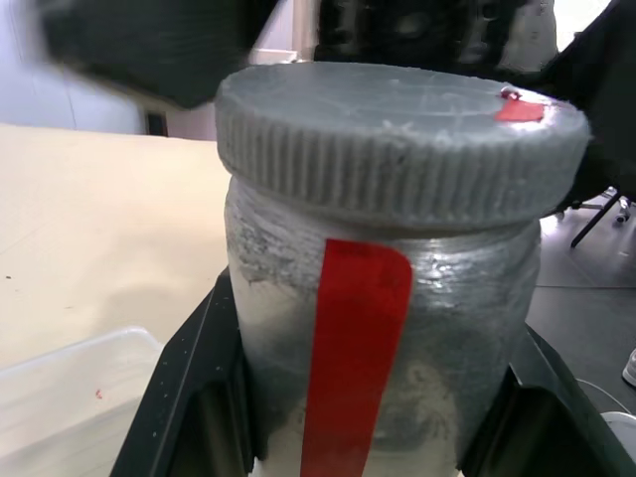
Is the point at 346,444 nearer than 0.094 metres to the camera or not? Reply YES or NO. YES.
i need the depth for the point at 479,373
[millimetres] 58
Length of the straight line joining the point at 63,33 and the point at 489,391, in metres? 0.094
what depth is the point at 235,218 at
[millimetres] 59
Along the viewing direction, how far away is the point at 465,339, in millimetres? 56
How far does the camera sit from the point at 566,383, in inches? 2.4
